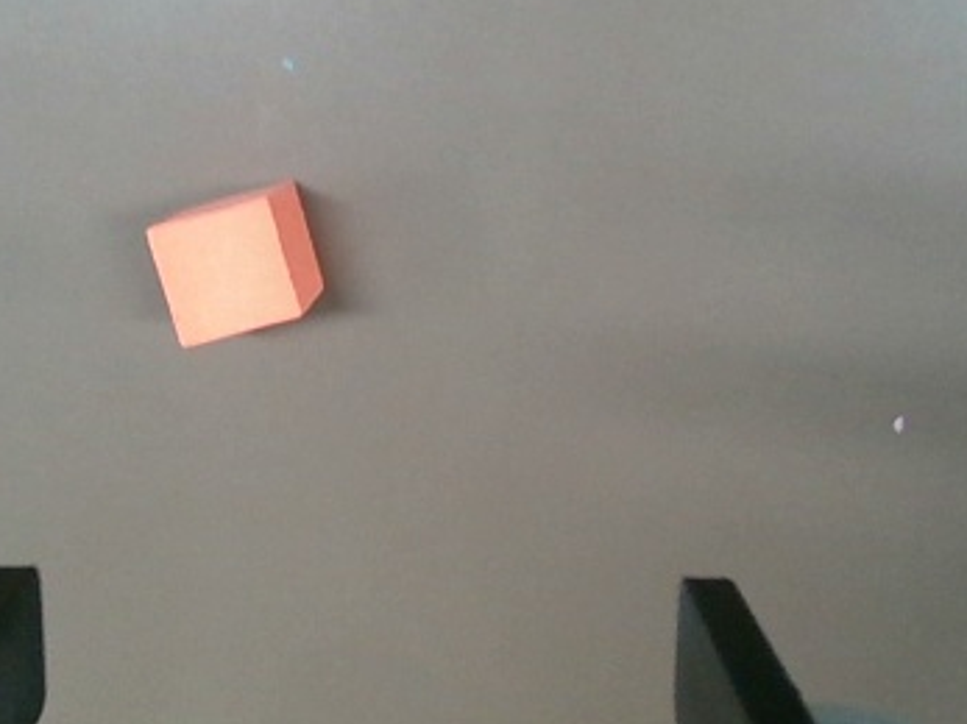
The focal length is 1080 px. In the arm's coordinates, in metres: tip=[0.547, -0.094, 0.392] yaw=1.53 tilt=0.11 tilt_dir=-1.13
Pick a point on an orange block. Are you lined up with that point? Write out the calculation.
Orange block: at (238, 265)
Spot straight below the gripper: (485, 235)
Gap right in the picture ≈ -0.114 m
Gap up in the picture ≈ -0.005 m
Picture right, in the arm's axes = (cos(yaw), sin(yaw)) = (cos(1.53), sin(1.53)) = (0.041, 0.999)
Picture up, in the arm's axes = (-sin(yaw), cos(yaw)) = (-0.999, 0.041)
Move = gap right * picture right + gap up * picture up = -0.114 * (0.041, 0.999) + (-0.005) * (-0.999, 0.041) = (0.000, -0.114) m
New position = tip + move = (0.547, -0.094) + (0.000, -0.114) = (0.547, -0.208) m
Distance to move = sqrt(0.000^2 + (-0.114)^2) = 0.114 m
Lined up (within 0.02 m)? 0.114 >= 0.02, so no
